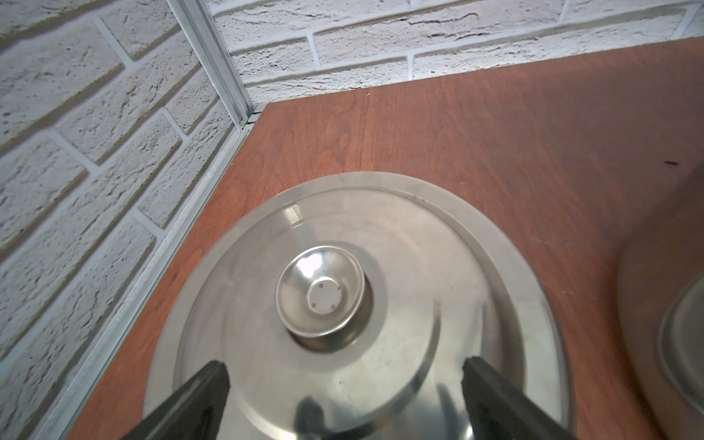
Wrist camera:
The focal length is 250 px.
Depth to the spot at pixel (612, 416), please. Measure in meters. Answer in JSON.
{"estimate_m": 0.112}
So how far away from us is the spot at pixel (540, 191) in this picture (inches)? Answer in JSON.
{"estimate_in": 7.6}
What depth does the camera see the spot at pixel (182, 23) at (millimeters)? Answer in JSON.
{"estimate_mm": 329}
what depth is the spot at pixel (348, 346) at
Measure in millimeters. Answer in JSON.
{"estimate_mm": 141}
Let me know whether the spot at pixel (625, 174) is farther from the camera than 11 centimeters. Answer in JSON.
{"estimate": true}
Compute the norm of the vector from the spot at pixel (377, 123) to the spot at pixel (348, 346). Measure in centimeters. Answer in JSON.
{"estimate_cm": 23.8}
